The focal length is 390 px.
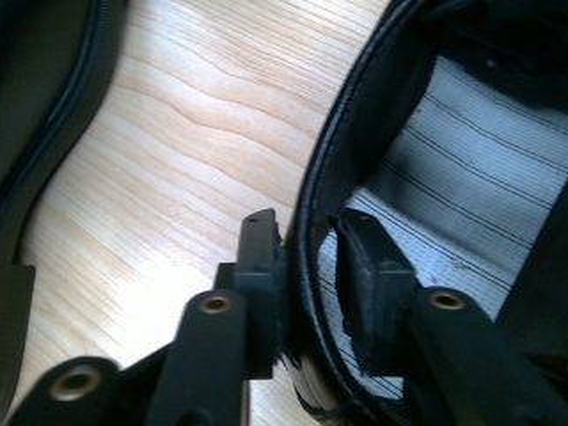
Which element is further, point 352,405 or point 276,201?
point 276,201

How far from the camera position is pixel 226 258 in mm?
165

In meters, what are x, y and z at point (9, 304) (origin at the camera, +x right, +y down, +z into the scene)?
(-0.117, 0.039, 0.160)

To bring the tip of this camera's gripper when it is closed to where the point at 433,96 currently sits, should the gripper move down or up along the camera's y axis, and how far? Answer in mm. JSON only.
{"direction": "up", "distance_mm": 55}

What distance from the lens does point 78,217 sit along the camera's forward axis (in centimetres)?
17.6

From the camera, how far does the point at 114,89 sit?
0.18m

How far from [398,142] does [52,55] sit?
0.468 feet

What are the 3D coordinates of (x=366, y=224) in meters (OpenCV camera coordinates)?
(0.020, 0.003, 0.093)

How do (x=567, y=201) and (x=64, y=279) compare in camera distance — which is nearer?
(x=567, y=201)

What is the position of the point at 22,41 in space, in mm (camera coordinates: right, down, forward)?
(-94, -62, 135)

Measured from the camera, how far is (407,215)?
153mm

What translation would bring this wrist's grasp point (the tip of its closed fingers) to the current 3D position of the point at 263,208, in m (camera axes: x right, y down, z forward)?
(-0.015, -0.010, 0.054)

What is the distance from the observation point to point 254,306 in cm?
7.7

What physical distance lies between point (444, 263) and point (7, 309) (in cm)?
18.1

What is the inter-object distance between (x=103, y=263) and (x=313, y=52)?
134mm

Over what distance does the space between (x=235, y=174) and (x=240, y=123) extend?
24mm

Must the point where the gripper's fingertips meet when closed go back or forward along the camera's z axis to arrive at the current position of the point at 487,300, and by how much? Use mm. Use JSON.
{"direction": "forward", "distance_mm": 27}

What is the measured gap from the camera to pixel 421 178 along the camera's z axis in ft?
0.51

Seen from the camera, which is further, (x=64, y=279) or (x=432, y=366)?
(x=64, y=279)

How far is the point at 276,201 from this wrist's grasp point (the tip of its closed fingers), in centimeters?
5.6

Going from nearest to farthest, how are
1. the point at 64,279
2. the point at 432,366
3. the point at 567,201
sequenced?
the point at 432,366 < the point at 567,201 < the point at 64,279

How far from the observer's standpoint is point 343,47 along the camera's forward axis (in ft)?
0.56

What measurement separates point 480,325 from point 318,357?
3.3 centimetres

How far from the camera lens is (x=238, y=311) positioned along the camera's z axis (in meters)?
0.07

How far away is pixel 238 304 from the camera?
71mm

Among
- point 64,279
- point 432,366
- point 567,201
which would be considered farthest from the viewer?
point 64,279

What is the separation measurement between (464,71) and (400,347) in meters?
0.12
